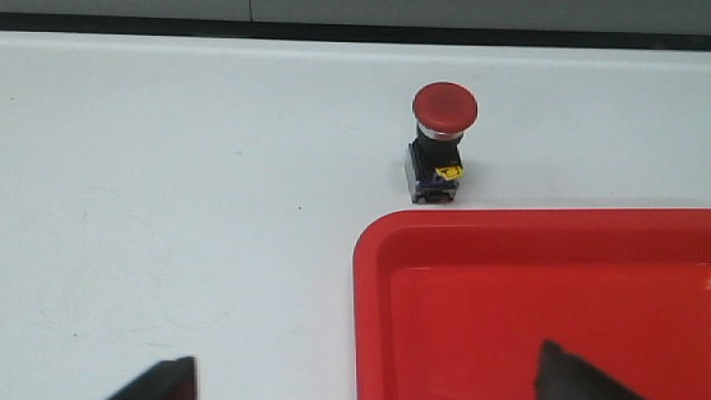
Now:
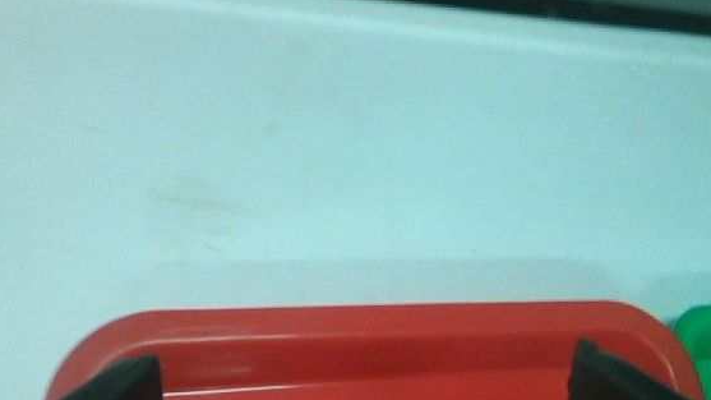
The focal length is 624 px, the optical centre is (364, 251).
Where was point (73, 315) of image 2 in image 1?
[353, 231]
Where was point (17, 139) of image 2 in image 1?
[312, 138]
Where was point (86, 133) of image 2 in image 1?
[350, 134]
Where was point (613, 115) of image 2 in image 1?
out of view
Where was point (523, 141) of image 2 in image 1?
[644, 128]
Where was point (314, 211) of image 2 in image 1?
[495, 174]
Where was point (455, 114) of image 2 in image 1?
[589, 113]
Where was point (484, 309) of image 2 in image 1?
[622, 219]
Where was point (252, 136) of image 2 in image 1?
hidden
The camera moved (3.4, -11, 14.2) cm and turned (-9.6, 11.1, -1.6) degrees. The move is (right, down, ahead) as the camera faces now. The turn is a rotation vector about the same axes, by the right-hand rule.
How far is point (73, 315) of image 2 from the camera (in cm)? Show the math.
In image 1: (353, 231)
Lens distortion: small
Corrected for the turn = (353, 231) rotated by (9.6, -11.1, 1.6) degrees = (230, 121)
Disparity in y = 121 − 315 = -194 px
Pixels from centre = 121 − 251 = -130 px
Depth = (focal length × move down − pixels from centre × move ahead) ÷ disparity = (624 × (-11) − (-130) × 14.2) ÷ (-194) = (-6864 − (-1846)) ÷ (-194) = -5018 ÷ (-194) = 25.9 cm
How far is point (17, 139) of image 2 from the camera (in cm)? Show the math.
In image 1: (312, 138)
Lens distortion: small
Corrected for the turn = (312, 138) rotated by (9.6, -11.1, 1.6) degrees = (186, 16)
Disparity in x = 186 − 17 = 169 px
Pixels from centre = 186 − 364 = -178 px
Depth = (focal length × move right − pixels from centre × move ahead) ÷ disparity = (624 × 3.4 − (-178) × 14.2) ÷ 169 = (2121.6 − (-2527.6)) ÷ 169 = 4649.2 ÷ 169 = 27.5 cm
